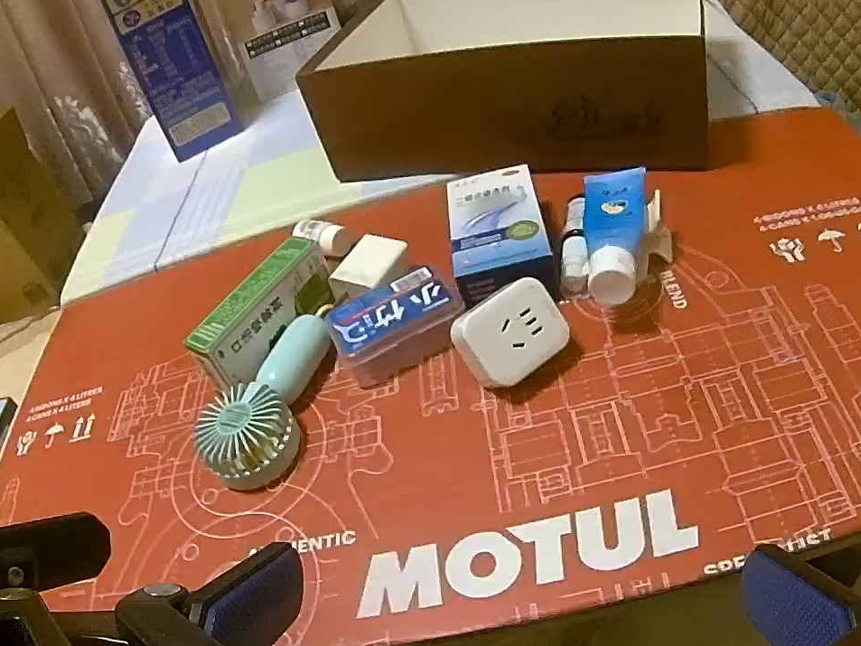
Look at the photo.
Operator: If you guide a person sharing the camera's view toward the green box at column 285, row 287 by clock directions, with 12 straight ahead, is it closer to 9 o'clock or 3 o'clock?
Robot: 9 o'clock
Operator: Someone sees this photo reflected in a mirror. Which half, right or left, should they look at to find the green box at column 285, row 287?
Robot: right
